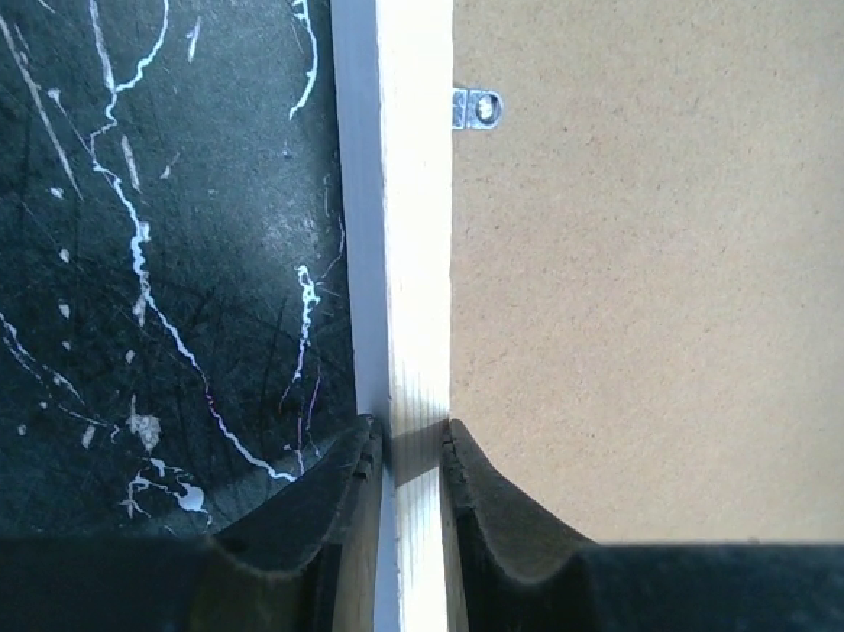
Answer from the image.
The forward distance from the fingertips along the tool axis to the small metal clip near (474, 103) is 39mm.
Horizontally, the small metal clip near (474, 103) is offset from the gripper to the right.
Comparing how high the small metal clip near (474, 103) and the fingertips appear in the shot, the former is higher.
